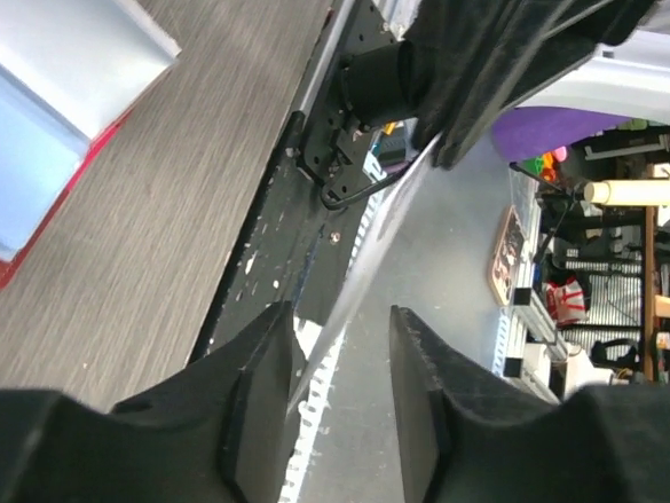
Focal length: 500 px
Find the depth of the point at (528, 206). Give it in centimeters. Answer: 83.5 centimeters.
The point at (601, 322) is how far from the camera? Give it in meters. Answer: 3.197 meters.
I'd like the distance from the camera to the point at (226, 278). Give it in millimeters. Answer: 333 millimeters.
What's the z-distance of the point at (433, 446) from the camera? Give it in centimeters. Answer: 7.2 centimeters.
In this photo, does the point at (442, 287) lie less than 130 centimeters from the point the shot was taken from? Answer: Yes.
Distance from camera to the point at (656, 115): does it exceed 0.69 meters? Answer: No.
